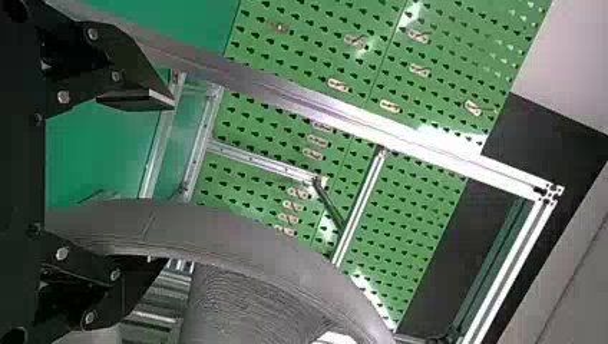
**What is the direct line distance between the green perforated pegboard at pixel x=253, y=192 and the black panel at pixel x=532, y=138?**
45.5 inches

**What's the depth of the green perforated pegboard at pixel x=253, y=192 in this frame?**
43.1 inches

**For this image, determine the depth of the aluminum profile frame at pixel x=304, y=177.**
42.0 inches

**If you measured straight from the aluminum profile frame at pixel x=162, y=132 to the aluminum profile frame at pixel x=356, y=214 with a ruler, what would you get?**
16.8 inches

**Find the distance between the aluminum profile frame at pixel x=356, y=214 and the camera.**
26.4 inches

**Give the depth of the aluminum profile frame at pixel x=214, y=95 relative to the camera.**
37.6 inches

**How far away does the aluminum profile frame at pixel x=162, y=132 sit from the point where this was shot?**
23.4 inches

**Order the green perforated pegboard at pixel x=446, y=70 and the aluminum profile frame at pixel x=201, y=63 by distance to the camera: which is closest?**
The aluminum profile frame

